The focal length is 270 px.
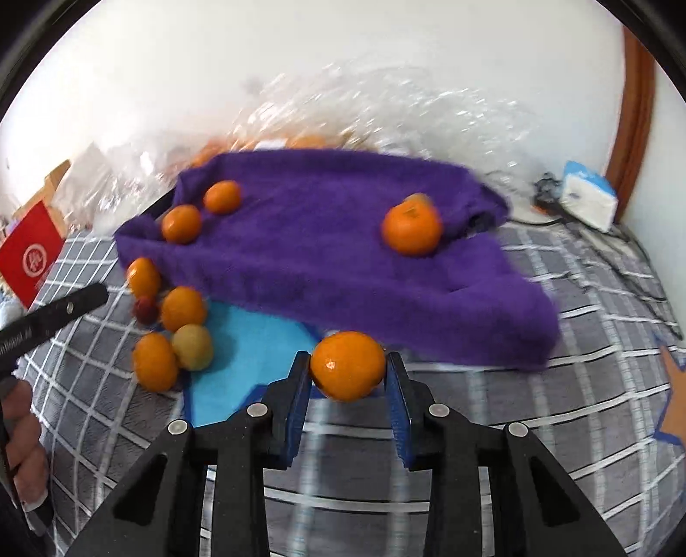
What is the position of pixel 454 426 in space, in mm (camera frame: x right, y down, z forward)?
(33, 43, 64)

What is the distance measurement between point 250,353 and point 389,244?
12.3 cm

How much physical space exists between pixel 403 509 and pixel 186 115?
64.4 centimetres

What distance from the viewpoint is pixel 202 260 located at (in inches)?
6.22

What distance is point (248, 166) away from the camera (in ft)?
1.026

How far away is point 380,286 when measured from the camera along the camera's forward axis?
0.434 ft

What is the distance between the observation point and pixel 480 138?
0.992ft

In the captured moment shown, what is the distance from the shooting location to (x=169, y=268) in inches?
6.86

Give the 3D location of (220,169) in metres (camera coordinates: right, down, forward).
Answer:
(-0.164, -0.148, 0.311)

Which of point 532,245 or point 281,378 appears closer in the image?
point 281,378

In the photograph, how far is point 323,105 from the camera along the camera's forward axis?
0.339 meters

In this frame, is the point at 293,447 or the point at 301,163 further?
the point at 301,163

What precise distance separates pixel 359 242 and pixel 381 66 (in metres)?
0.323

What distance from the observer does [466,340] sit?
13.0 centimetres

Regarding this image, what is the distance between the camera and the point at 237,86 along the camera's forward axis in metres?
0.361

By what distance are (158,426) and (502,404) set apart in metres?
0.196

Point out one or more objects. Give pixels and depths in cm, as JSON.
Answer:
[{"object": "purple towel", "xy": [343, 253], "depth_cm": 20.1}, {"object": "checked cloth", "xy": [538, 413], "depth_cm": 10.6}]
